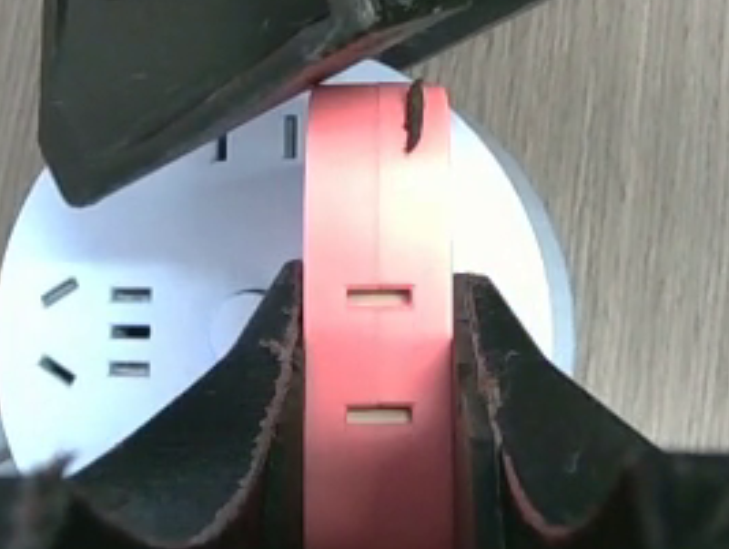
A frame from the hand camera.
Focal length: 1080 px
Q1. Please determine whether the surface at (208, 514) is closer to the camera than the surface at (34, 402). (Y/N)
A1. Y.

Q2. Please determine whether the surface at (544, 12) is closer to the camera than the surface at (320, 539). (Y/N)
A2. N.

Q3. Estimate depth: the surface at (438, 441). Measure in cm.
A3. Approximately 11.7 centimetres.

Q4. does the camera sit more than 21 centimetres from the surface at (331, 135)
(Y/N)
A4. N.

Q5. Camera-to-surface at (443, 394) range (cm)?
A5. Approximately 11.8 centimetres.

